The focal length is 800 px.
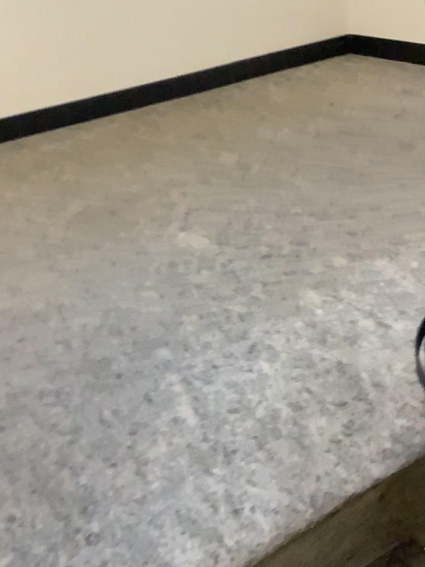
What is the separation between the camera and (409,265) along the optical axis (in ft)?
6.00

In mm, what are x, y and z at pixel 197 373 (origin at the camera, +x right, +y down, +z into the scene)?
(-28, 170, 1534)

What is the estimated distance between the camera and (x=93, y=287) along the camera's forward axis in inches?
74.5

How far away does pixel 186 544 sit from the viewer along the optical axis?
1159 mm

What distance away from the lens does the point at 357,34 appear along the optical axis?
3.67 metres

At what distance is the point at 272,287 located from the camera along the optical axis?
1805 millimetres

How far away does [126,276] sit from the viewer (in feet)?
6.32

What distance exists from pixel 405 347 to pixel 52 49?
6.65 ft

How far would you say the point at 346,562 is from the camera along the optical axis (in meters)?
1.25

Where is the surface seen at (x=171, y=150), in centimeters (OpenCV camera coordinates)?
(-14, -46, 275)

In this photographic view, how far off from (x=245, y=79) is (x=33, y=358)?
2191mm

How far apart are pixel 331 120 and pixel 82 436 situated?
182 centimetres

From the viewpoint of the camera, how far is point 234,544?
1.15 meters

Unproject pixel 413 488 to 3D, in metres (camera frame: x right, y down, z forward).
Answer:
(0.33, 0.33, 1.30)

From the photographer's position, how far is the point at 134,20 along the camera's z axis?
3156 mm

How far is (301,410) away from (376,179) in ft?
3.61
